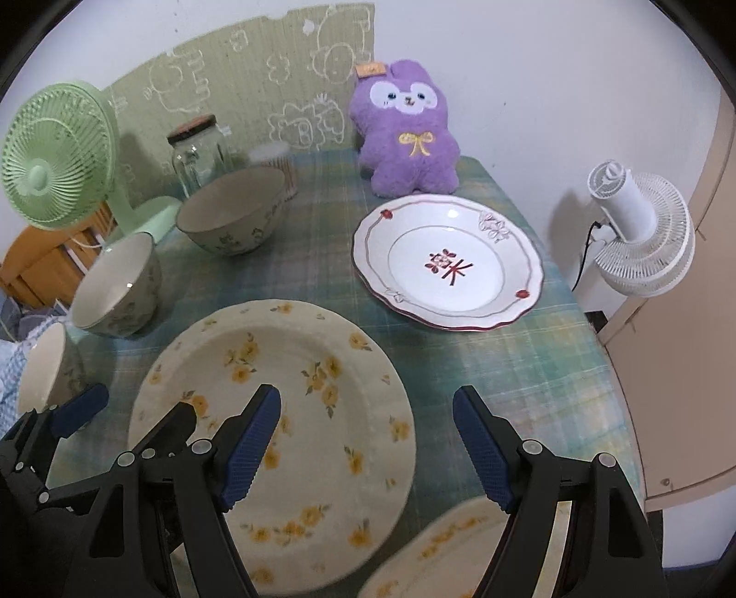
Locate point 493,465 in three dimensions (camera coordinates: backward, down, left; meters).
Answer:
(-0.072, 0.046, -0.039)

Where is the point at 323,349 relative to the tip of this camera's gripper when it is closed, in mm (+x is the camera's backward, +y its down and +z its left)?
(-60, -13, 30)

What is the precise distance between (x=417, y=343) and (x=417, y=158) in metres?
0.228

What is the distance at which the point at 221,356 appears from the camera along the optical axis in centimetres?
19.8

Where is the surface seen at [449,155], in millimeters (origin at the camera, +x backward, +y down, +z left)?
(-313, -206, -108)

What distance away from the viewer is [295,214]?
332 mm

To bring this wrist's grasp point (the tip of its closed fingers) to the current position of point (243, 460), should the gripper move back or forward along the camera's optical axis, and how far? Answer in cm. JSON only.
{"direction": "back", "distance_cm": 5.5}

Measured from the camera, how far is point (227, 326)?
0.200 metres

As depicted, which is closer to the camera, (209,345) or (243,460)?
(243,460)

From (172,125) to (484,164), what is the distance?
1.891 ft

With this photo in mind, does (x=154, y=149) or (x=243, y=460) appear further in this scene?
(x=154, y=149)

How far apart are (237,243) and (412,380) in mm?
198

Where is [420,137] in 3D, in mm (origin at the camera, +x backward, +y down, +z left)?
(-293, -217, -67)

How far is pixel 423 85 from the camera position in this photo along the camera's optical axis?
0.932 ft

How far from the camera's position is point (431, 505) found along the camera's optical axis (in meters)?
0.149

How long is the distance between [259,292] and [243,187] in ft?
0.444

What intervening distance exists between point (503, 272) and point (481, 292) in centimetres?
3.7

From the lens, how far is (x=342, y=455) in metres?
0.160

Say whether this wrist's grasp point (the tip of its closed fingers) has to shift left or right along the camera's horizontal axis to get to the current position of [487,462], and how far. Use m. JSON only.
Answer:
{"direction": "right", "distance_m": 0.038}

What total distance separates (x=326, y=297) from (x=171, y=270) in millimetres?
214

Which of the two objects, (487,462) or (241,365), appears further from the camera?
(241,365)

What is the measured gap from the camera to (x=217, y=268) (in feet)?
0.932

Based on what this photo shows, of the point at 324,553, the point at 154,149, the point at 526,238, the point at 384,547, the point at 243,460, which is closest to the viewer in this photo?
the point at 243,460

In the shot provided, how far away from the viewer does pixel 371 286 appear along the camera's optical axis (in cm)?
21.3

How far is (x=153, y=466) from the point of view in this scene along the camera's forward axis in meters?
0.063

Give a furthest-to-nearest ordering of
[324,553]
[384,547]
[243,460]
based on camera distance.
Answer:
[384,547]
[324,553]
[243,460]

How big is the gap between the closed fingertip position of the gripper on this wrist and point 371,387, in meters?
0.039
